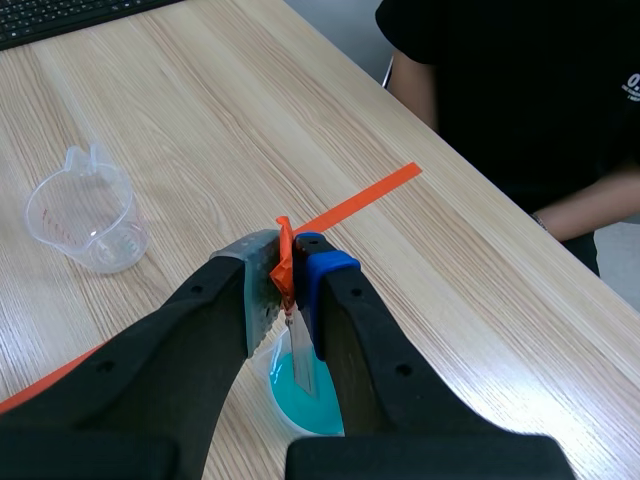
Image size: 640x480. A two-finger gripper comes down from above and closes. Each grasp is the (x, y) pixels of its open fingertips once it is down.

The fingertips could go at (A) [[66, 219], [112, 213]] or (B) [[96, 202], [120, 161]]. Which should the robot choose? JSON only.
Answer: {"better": "B", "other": "misses"}

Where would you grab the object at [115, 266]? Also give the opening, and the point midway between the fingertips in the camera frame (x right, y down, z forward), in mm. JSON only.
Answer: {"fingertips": [[110, 207], [154, 202]], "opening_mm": 43, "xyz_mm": [-195, -33, 394]}

